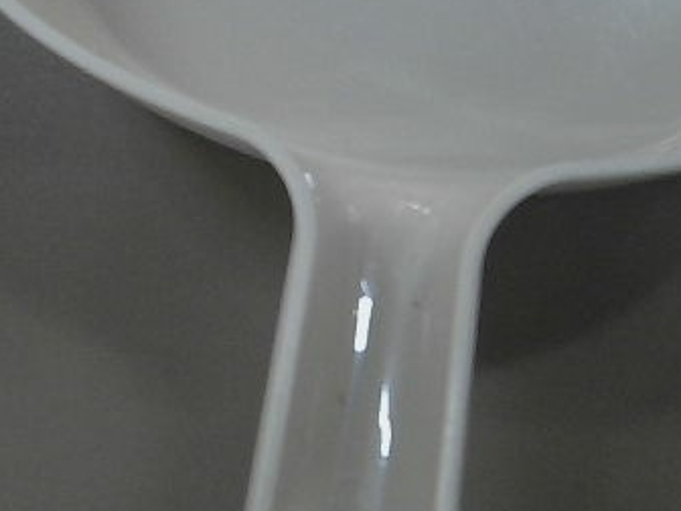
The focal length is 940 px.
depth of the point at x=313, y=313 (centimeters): 15.1
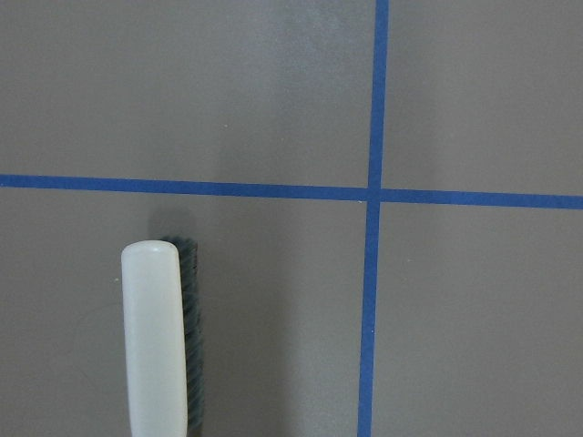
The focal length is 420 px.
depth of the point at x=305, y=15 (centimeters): 32.3
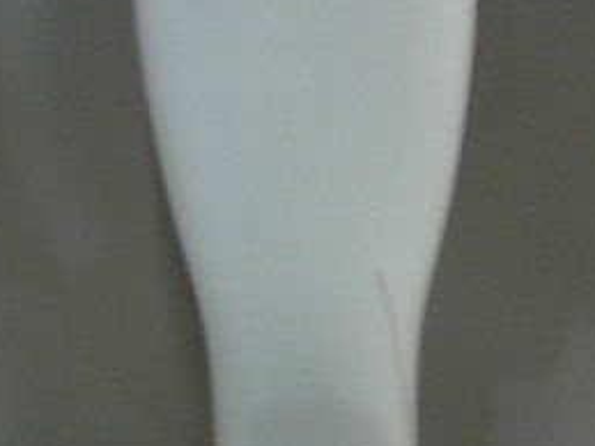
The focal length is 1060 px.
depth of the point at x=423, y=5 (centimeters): 14.9
